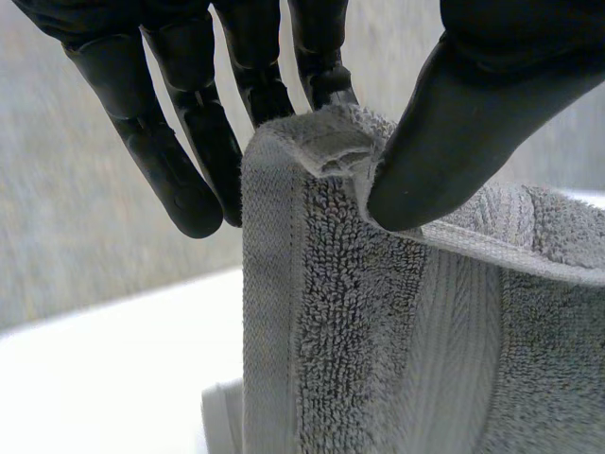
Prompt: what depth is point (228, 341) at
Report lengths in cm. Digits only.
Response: 44.7

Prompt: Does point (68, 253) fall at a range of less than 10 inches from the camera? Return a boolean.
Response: false

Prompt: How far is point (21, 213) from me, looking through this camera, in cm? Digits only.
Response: 55.2

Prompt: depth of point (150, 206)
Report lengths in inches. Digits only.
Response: 24.4

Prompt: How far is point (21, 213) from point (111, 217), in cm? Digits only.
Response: 12.1

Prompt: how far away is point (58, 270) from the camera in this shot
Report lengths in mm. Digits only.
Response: 583

